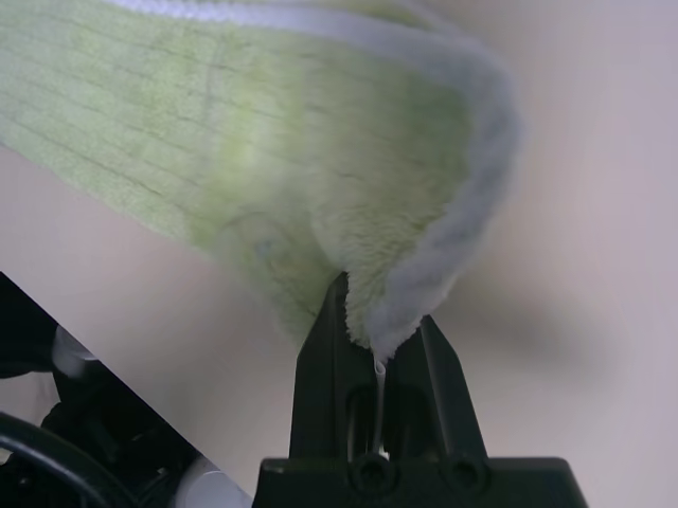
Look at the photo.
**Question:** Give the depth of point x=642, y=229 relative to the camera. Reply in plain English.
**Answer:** Point x=642, y=229 sits about 12.4 cm away.

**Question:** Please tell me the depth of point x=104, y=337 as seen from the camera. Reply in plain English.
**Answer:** Estimated at 24.4 cm.

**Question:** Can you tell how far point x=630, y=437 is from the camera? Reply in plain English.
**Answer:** 13.5 cm or so.

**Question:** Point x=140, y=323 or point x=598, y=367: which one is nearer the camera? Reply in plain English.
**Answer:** Point x=598, y=367 is the nearer one.

